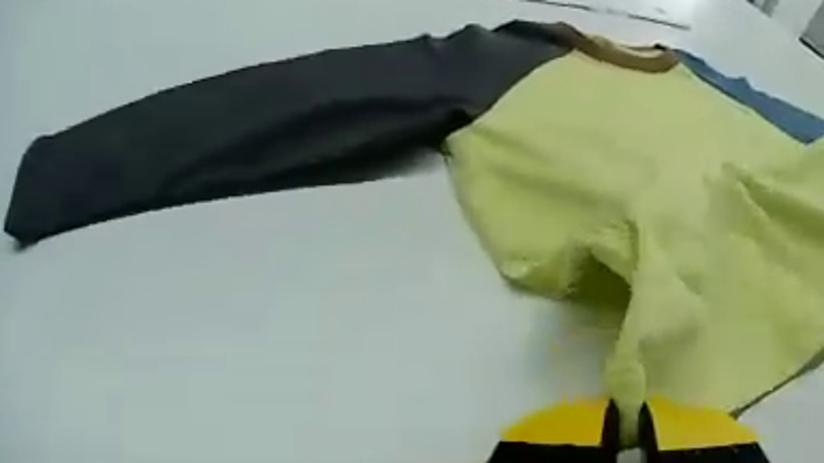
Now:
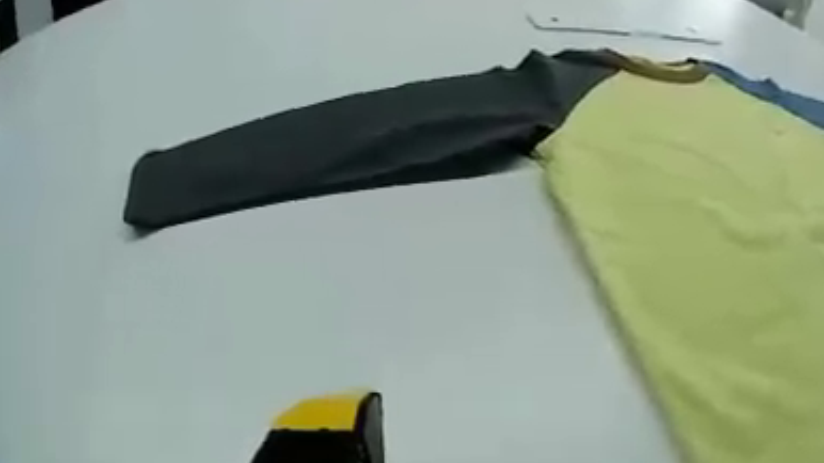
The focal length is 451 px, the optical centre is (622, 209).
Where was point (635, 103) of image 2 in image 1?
[581, 90]
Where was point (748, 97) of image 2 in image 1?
[717, 94]
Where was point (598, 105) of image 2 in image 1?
[536, 90]
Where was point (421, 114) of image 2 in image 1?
[331, 91]
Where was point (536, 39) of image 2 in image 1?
[483, 6]
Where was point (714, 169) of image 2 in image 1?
[666, 181]
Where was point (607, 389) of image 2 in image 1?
out of view
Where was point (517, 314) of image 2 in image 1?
[408, 373]
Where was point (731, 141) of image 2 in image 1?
[689, 146]
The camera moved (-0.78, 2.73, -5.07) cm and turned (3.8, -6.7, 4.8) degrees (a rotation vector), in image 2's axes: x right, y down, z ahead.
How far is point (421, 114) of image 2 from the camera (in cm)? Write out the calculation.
In image 1: (331, 91)
Lens distortion: too large to triangulate
Depth by eye: about 30.0 cm
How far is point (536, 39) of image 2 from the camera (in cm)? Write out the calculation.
In image 1: (483, 6)
Lens distortion: too large to triangulate
Depth by eye: about 47.4 cm
